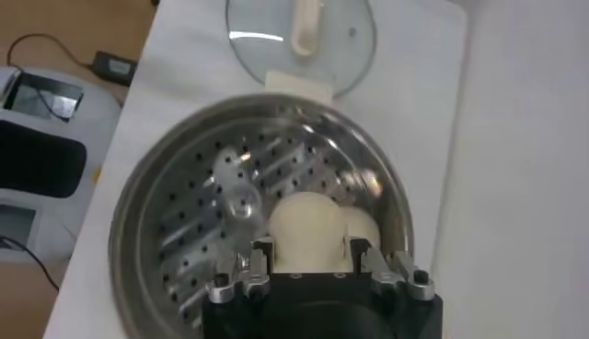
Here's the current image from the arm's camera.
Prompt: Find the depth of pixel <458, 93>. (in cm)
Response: about 62.6 cm

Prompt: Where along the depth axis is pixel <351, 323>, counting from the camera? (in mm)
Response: about 124 mm

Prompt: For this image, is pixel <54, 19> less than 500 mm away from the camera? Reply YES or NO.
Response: NO

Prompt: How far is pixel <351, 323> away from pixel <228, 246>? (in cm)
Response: about 25.0 cm

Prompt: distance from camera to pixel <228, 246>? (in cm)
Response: about 35.2 cm

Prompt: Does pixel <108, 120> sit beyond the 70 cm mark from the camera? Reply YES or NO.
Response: YES

